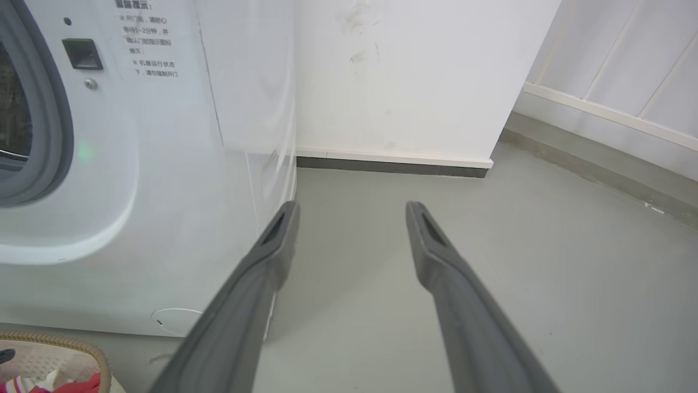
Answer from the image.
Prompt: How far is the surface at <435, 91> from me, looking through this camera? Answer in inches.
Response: 31.6 in.

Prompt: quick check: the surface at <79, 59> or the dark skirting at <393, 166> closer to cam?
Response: The surface at <79, 59>.

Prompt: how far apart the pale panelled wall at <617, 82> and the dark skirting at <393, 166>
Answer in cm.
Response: 107.7 cm.

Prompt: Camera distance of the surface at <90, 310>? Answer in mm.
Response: 400 mm.

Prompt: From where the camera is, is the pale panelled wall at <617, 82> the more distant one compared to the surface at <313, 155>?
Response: Yes.

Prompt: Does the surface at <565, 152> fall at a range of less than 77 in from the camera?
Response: Yes.

